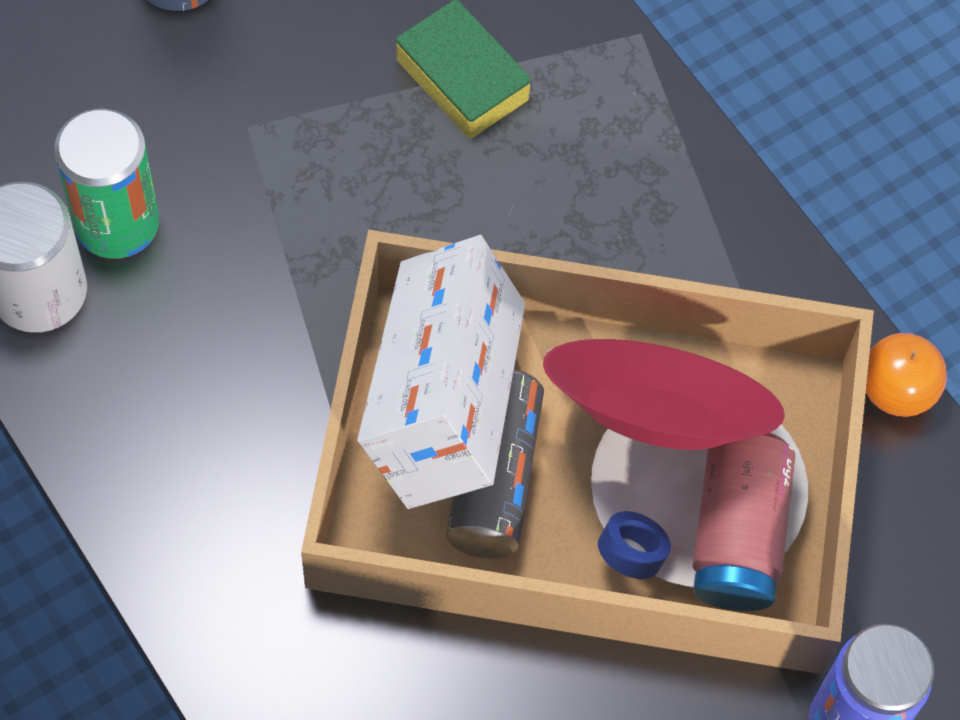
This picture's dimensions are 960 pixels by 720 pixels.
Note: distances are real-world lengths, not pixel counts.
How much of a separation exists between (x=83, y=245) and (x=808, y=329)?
0.561 m

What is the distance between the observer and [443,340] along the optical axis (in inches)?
63.70

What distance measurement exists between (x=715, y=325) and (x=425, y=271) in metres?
0.228

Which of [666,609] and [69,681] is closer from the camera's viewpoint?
[666,609]

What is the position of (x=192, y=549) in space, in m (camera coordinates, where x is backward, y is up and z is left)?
(-1.683, -0.139, 0.211)

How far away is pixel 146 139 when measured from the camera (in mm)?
1829

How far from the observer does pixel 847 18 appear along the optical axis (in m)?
3.008

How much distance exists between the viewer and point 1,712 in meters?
2.576

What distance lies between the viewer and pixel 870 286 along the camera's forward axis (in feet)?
9.319

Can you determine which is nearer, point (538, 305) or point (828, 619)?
point (828, 619)

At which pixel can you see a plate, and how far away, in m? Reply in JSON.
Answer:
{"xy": [662, 393], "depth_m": 1.684}

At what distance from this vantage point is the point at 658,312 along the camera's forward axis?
1.740m

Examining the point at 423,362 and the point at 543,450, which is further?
the point at 543,450

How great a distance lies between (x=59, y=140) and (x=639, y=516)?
0.506 meters

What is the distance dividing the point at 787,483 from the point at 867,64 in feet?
4.750

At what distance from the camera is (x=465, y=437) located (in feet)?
5.161

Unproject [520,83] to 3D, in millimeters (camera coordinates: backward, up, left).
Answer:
(-1824, 220, -32)

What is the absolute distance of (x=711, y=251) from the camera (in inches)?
70.95
